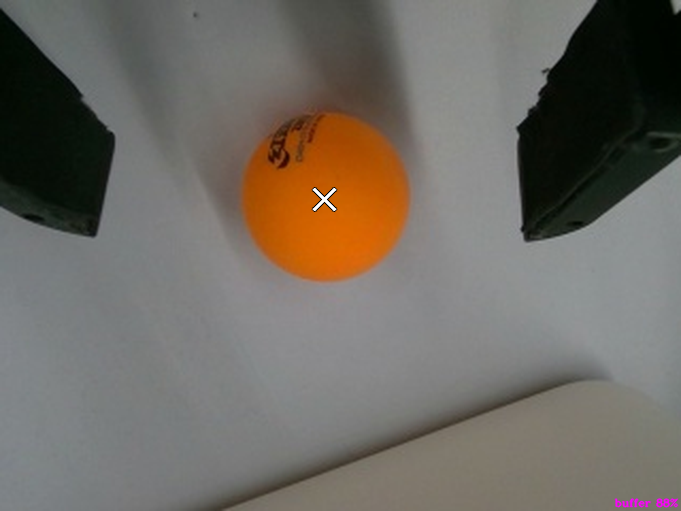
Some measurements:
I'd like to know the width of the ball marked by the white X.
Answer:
39 millimetres
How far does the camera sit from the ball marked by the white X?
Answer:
98 millimetres
